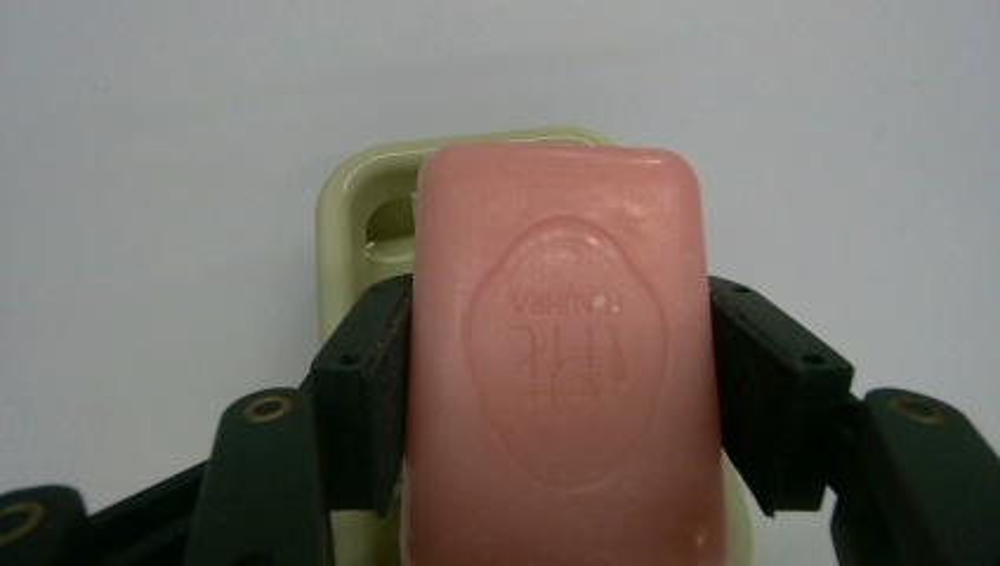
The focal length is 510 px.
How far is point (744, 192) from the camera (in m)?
0.18
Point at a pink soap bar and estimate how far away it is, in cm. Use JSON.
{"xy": [564, 465], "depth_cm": 7.2}
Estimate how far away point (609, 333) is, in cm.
7.5
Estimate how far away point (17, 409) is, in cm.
13.5
